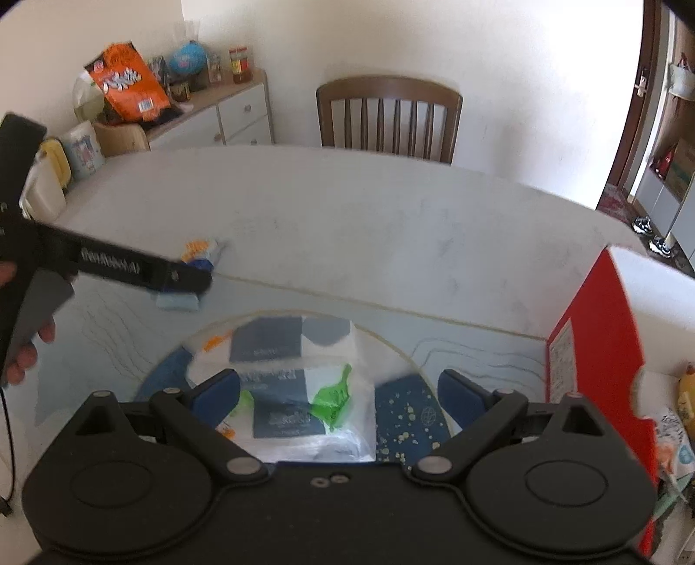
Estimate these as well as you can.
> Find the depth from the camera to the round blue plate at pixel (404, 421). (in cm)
20.3 centimeters from the camera.
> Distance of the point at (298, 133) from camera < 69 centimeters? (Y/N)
N
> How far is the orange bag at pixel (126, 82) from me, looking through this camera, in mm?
The orange bag at pixel (126, 82) sits about 494 millimeters away.
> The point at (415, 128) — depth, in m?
Maybe 0.935 meters.
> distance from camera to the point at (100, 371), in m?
The depth is 0.229 meters.
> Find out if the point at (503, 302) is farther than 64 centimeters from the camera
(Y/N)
N
